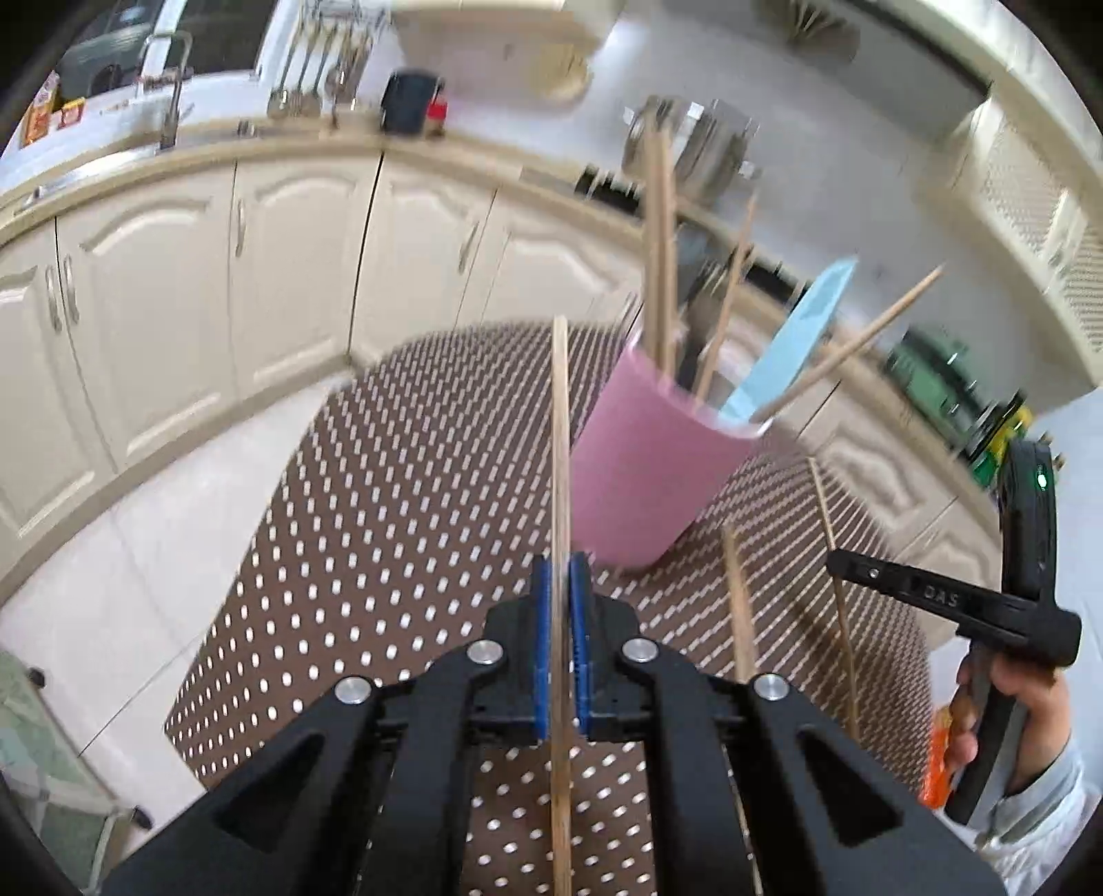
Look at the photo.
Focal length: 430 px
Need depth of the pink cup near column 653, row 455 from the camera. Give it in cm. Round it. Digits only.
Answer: 19
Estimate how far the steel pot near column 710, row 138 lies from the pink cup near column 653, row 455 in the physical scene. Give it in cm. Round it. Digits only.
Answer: 97
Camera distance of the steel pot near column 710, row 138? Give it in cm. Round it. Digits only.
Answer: 72
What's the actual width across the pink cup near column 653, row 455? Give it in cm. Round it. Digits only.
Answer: 8
